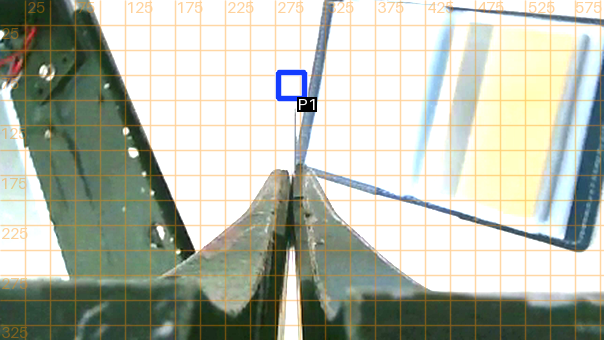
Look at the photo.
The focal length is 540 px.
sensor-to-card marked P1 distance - 33 cm
